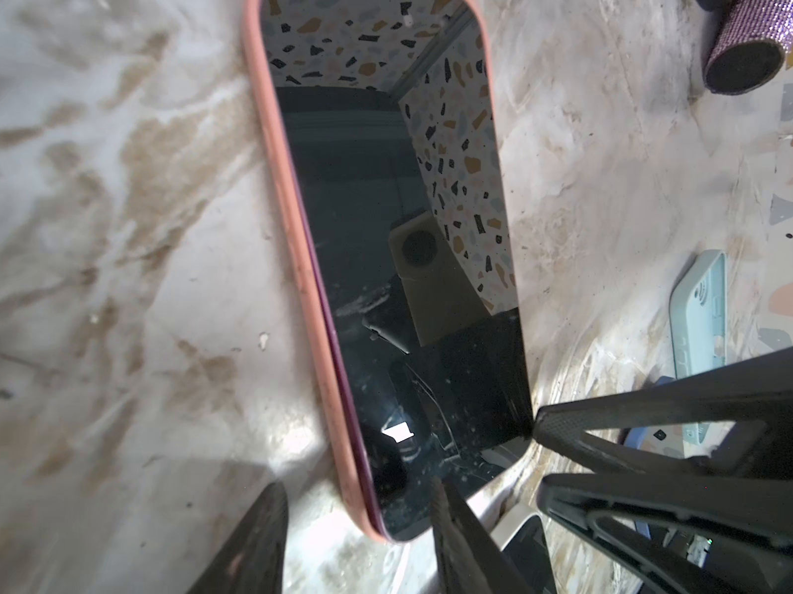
What lateral and vertical jog brings the TCP onto the line toward the pink phone case @ (296, 268)? Roughly is fine. Answer: Left: 0.02 metres, then up: 0.06 metres
How far forward of the tool tip is the pink phone case @ (296, 268), along the tool axis? Roughly is fine. Answer: 0.03 metres
